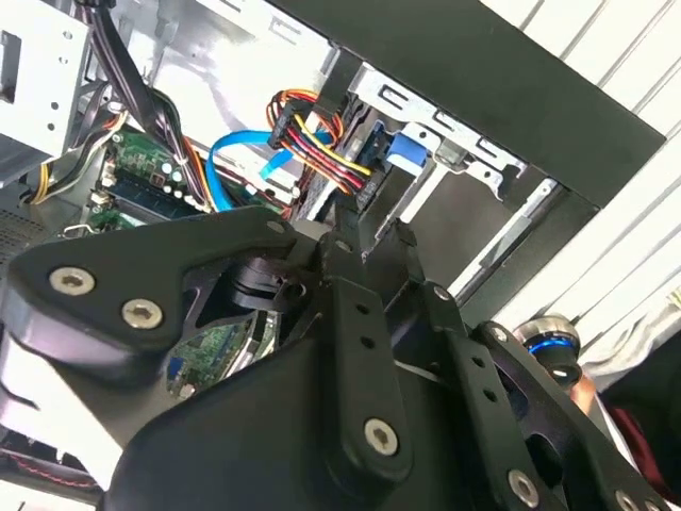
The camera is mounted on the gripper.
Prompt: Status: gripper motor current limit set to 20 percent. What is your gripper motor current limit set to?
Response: 20 percent

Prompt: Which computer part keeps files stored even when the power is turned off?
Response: The storage drive

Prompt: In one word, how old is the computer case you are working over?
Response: Unknown

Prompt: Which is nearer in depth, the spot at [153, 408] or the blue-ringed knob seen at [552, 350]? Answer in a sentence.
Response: The nearer to the camera, of the spot at [153, 408] and the blue-ringed knob seen at [552, 350], is the spot at [153, 408].

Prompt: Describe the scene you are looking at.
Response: A black robotic gripper reaches over an open computer case. Inside the case are green circuit boards, a blue cable, and bundles of colored wires. A ridged white surface is visible on the right, along with a round device that has a glowing blue ring.

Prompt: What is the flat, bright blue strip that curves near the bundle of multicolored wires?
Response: A blue cable

